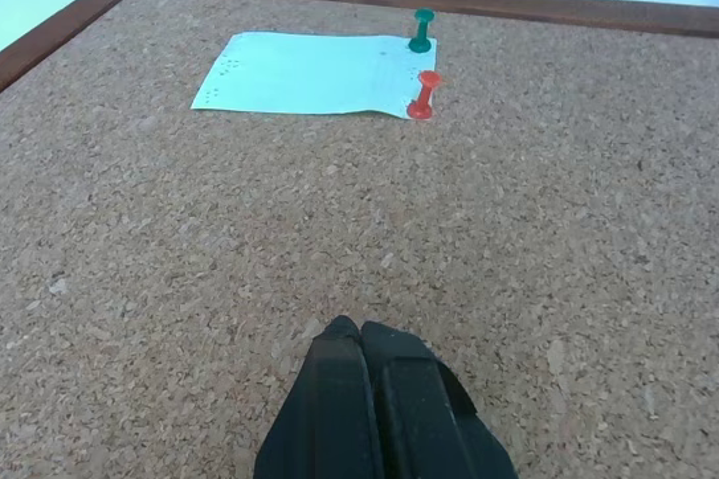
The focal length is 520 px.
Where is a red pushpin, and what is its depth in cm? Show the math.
Position in the image: (423, 94)
Endpoints: (417, 119), (433, 70)
Apparent span = sqrt((433 - 417)^2 + (119 - 70)^2) = 52 px
True span: about 1.4 cm
Depth = focal length * true span / apparent span = 520 * 1.4 / 52 = 14.0 cm
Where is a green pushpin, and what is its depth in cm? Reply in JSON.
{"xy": [423, 29], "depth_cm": 17.8}
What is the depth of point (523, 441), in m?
0.092
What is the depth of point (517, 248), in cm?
12.0
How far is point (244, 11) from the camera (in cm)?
20.7
